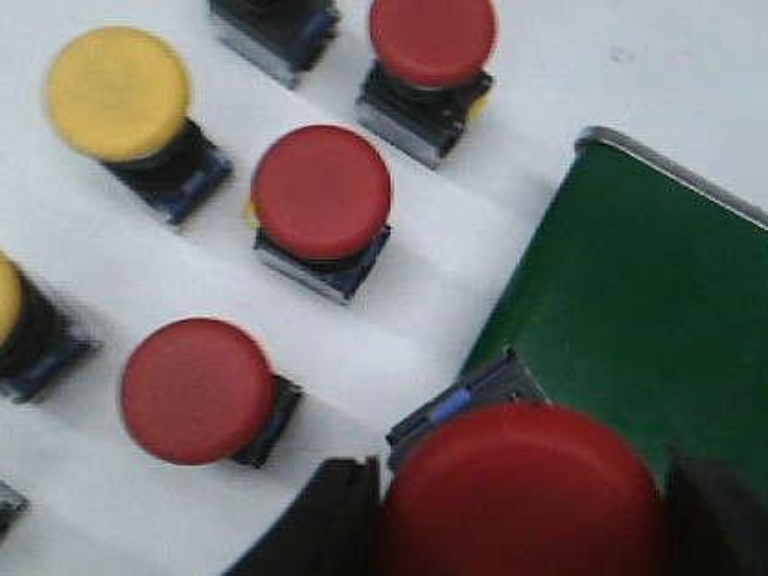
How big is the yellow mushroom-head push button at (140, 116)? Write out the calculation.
Actual size ≈ 6.4 cm
Edge pixels: (66, 45), (214, 186)
Size in pixels = √((214 - 66)² + (186 - 45)²) = 204 px
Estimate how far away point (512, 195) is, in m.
0.34
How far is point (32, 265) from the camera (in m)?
0.31
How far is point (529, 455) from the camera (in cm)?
10.9
